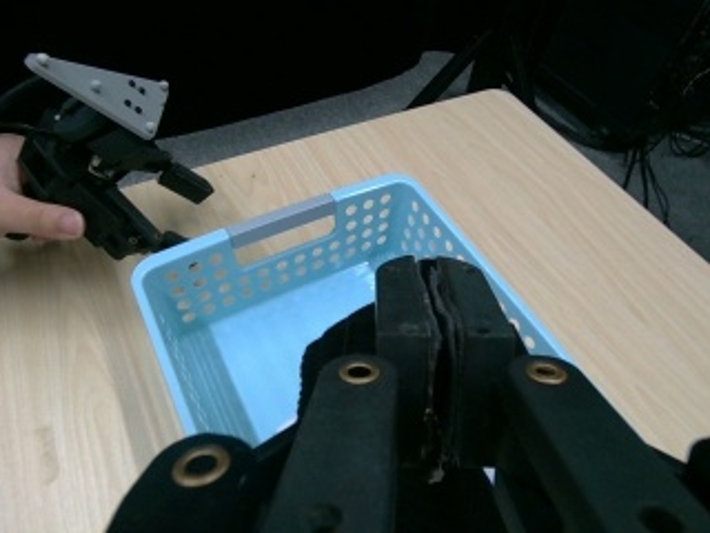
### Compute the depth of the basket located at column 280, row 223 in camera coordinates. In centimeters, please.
about 34.2 centimeters

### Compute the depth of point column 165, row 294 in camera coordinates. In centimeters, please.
about 32.7 centimeters

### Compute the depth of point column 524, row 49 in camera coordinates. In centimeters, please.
about 147.8 centimeters

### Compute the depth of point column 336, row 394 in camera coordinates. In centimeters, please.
about 6.7 centimeters

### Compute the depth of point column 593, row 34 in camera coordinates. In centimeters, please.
about 148.9 centimeters

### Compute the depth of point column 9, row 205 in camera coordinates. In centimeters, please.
about 31.6 centimeters

